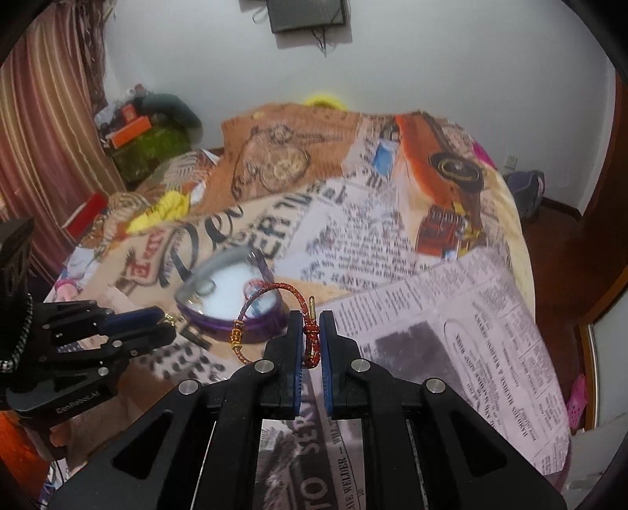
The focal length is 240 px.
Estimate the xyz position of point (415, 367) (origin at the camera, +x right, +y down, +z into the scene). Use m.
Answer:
(0.087, 0.086, 0.166)

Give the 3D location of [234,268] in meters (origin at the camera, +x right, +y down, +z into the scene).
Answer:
(-0.076, 0.010, 0.250)

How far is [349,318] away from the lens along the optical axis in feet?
0.69

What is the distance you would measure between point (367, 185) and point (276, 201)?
15.9cm

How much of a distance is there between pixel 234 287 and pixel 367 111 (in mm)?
1350

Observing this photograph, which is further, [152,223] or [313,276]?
[152,223]

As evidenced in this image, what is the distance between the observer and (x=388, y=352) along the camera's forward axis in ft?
0.60

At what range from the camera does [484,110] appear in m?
0.89

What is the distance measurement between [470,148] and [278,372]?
709mm

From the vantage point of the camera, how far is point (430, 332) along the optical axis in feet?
0.61

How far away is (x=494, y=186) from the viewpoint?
1.412 feet

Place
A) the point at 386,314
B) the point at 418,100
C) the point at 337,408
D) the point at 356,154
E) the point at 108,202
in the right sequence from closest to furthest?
the point at 337,408
the point at 386,314
the point at 356,154
the point at 108,202
the point at 418,100

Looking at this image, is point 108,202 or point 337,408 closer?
point 337,408

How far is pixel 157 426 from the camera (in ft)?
0.16

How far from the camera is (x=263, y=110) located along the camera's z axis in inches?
24.23

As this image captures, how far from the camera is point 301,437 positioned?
132 mm

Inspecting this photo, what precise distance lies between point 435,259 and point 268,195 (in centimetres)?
40.5
